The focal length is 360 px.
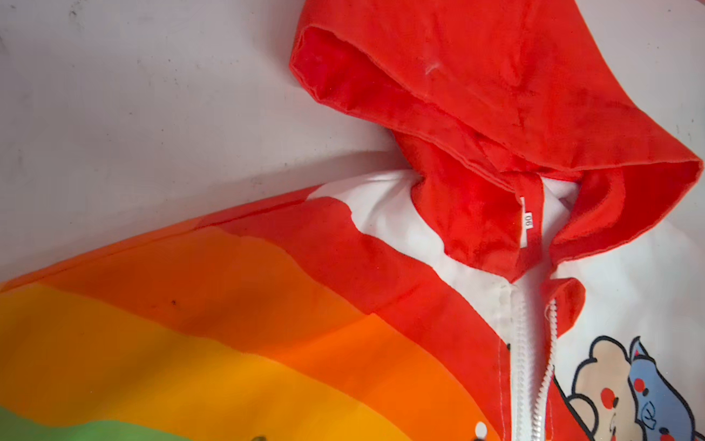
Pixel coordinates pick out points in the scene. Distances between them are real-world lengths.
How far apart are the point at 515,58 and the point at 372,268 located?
168 mm

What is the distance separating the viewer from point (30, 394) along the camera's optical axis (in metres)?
0.117

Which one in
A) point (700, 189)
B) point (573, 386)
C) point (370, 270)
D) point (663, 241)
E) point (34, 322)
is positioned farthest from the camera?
point (700, 189)

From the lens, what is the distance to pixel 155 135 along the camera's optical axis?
0.156m

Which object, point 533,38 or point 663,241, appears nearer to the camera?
point 533,38

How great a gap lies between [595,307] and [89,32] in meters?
0.326

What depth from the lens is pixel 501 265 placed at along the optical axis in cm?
20.8

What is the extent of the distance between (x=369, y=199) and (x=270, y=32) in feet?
0.298

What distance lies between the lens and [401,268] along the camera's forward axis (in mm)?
180

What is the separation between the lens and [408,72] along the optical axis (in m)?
0.171

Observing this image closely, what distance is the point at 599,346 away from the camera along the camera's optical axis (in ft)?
0.825

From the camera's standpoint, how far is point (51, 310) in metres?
0.124

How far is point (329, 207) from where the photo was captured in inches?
6.59

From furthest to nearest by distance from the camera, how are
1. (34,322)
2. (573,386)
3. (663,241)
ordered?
1. (663,241)
2. (573,386)
3. (34,322)

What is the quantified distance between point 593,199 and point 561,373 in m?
0.112

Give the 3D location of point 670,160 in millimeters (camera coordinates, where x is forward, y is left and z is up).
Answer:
(233, -206, 36)

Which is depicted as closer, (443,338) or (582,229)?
(443,338)

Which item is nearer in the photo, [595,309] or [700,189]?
[595,309]

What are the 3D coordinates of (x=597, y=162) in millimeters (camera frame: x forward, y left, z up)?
(237, -160, 34)

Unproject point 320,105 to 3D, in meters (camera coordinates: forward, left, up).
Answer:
(0.191, 0.016, 0.054)

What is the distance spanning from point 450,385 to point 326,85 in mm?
156

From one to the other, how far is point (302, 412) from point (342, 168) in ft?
0.364

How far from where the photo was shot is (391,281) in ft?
0.581
